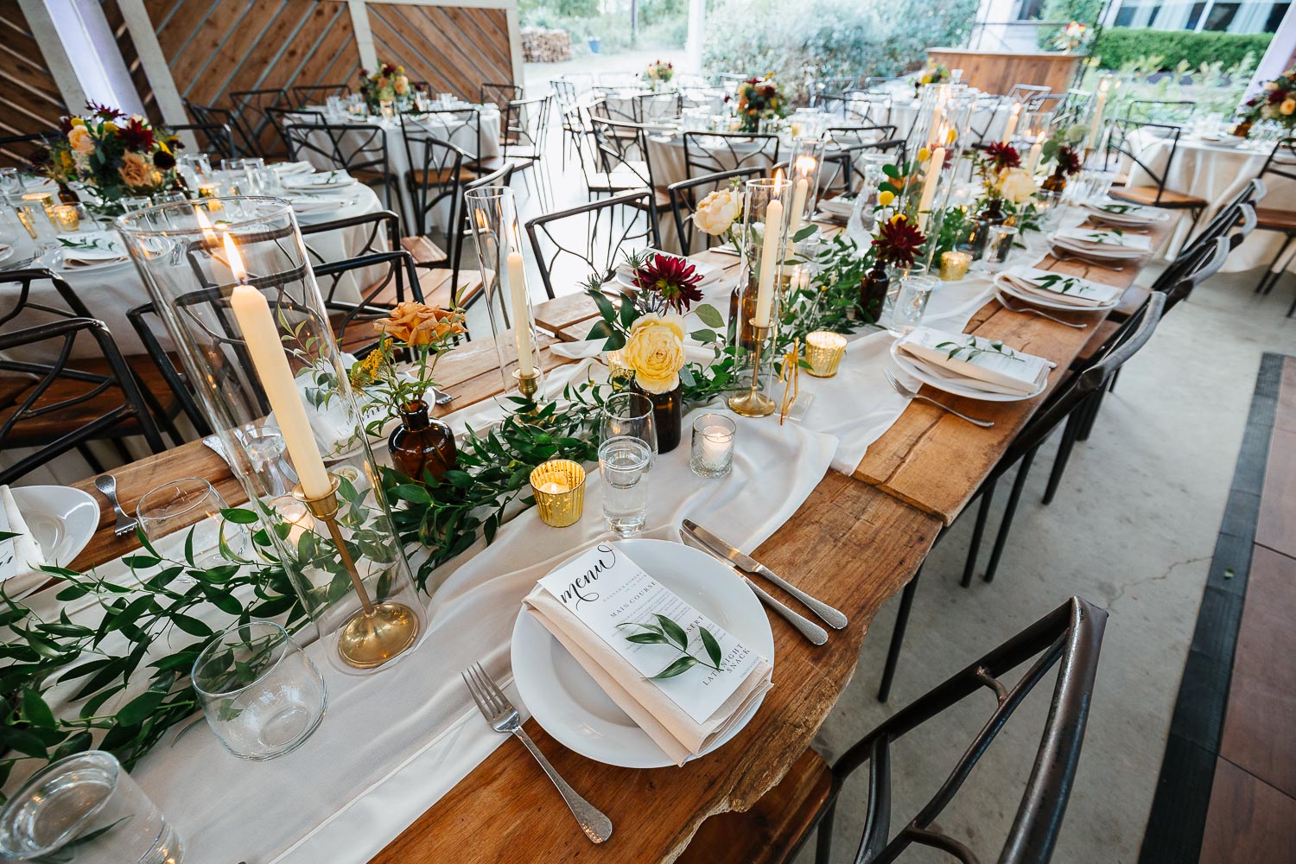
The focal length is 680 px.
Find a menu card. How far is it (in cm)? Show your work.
Pixel: (640, 602)
Edge pixels: (568, 563), (733, 690)
Size in the image = sqrt((733 - 568)^2 + (690 - 563)^2) = 208 px
Real size ≈ 19.2 cm
Distance = focal length * real size / size in the image = 680 * 19.2 / 208 = 62.8 cm
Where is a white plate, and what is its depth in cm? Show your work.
Pixel: (581, 692)
Edge pixels: (542, 726), (741, 581)
Size in the image = sqrt((741 - 542)^2 + (726 - 581)^2) = 246 px
Real size ≈ 22.1 cm
Distance = focal length * real size / size in the image = 680 * 22.1 / 246 = 61.1 cm
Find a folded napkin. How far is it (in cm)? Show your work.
Pixel: (644, 689)
Edge pixels: (523, 606), (727, 731)
Size in the image = sqrt((727 - 523)^2 + (731 - 606)^2) = 239 px
Real size ≈ 20.0 cm
Distance = focal length * real size / size in the image = 680 * 20.0 / 239 = 56.9 cm
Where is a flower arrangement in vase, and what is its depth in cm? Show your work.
Pixel: (411, 386)
Edge pixels: (409, 302), (416, 480)
Size in the image = sqrt((416 - 409)^2 + (480 - 302)^2) = 178 px
Real size ≈ 20.6 cm
Distance = focal length * real size / size in the image = 680 * 20.6 / 178 = 78.7 cm
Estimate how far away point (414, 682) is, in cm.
62.7
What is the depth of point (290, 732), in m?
0.586
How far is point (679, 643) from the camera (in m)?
0.591
